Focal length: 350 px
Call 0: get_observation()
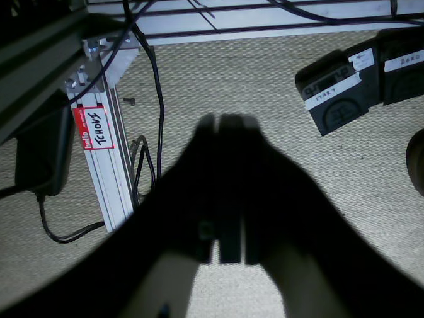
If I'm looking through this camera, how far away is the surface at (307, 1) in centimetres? 44.4 centimetres, roughly.
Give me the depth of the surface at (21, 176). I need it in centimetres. I'd estimate 56.5 centimetres.
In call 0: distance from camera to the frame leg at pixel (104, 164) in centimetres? 54.2 centimetres or so.
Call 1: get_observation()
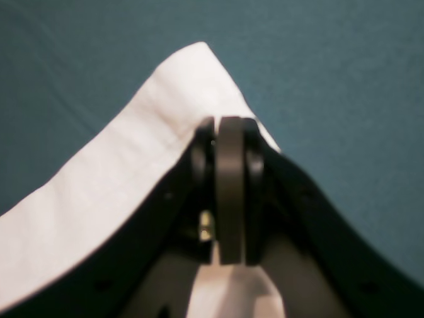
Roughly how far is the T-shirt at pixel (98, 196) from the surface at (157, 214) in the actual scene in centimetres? I get 11.5 centimetres.
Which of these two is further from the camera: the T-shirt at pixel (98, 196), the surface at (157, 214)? The farther one is the T-shirt at pixel (98, 196).
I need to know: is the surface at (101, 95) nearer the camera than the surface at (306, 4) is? no
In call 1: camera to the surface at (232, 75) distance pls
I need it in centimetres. 15.0 centimetres.
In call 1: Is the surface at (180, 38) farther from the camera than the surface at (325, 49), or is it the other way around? The surface at (180, 38).
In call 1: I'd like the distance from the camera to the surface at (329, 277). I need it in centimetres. The surface at (329, 277) sits about 5.9 centimetres away.
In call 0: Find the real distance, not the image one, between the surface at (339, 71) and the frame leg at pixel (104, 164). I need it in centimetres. 38.5 centimetres or so.
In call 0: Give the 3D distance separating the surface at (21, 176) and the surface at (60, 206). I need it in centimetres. ~10.9 centimetres
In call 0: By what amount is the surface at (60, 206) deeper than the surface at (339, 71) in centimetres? Depth difference is 14.2 centimetres.
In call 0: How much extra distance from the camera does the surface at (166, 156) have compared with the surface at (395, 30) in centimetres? By about 11.3 centimetres.
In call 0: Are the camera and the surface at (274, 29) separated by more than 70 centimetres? no
